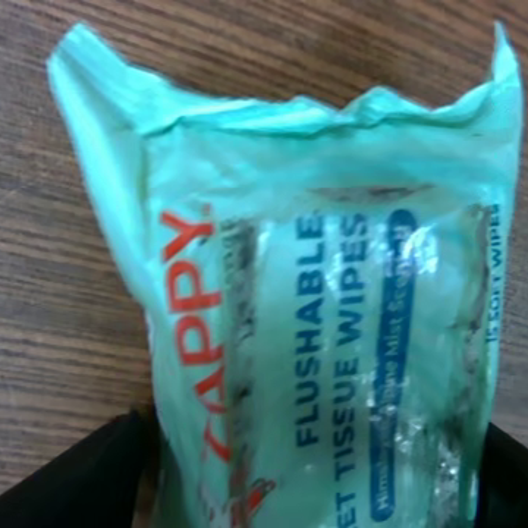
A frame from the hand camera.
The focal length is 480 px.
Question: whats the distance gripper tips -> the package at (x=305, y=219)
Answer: 2.0 inches

